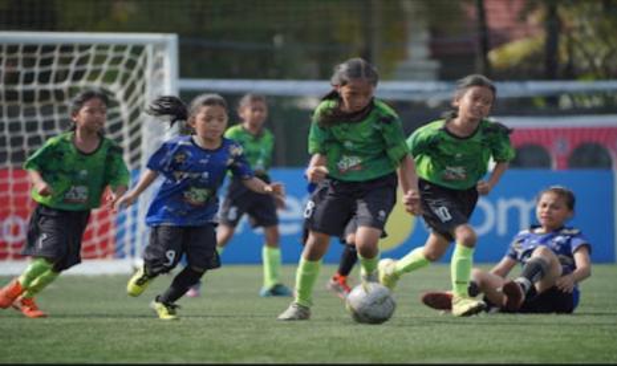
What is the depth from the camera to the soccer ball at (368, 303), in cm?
1673.4
